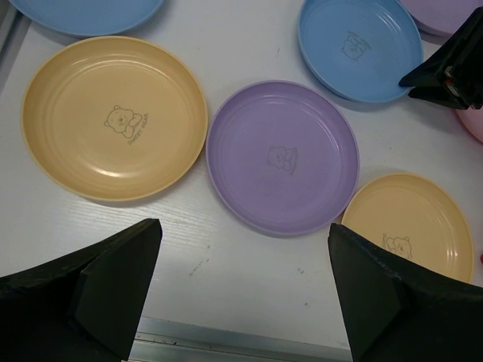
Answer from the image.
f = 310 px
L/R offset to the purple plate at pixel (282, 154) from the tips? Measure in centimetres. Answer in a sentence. Laterally, the purple plate at pixel (282, 154) lies away from the gripper tips by 4.0 cm to the right.
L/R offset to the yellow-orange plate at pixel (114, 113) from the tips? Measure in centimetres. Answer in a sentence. Laterally, the yellow-orange plate at pixel (114, 113) lies away from the gripper tips by 16.5 cm to the left.
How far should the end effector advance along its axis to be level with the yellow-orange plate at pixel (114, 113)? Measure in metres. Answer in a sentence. Counting only the direction the gripper points, the yellow-orange plate at pixel (114, 113) is ahead of the jaw tips by 0.229 m.
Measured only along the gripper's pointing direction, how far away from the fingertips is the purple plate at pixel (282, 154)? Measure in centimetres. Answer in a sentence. Ignoring sideways offset, the purple plate at pixel (282, 154) is ahead of the fingertips along the tool axis by 22.0 cm.
